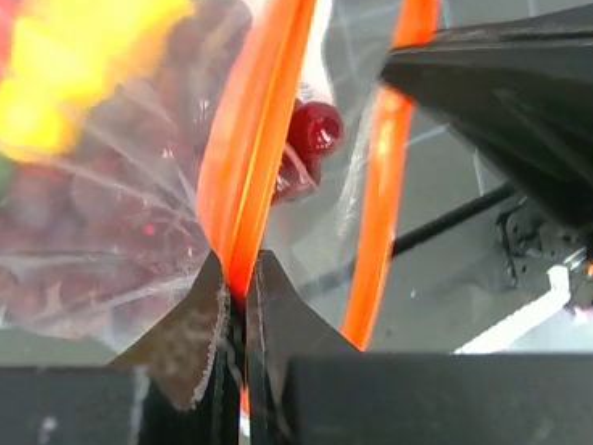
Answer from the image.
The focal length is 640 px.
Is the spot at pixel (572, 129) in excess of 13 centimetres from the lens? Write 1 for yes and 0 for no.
1

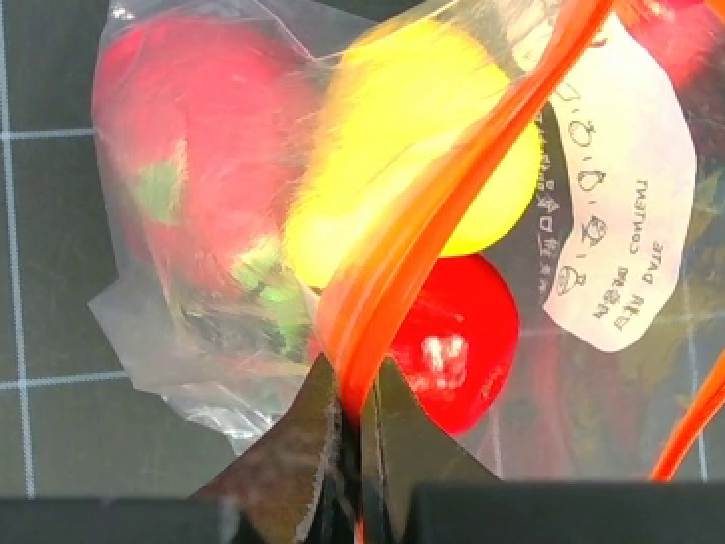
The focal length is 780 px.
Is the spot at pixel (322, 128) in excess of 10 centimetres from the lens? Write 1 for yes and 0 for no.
1

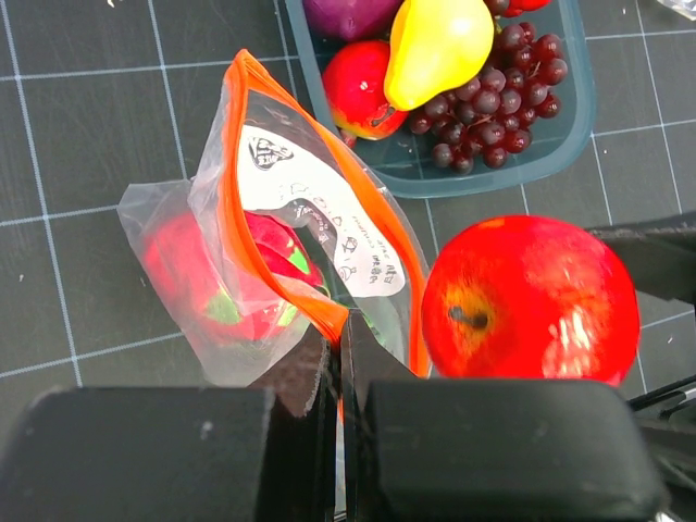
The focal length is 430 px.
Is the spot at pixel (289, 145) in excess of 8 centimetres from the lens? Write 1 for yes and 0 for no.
1

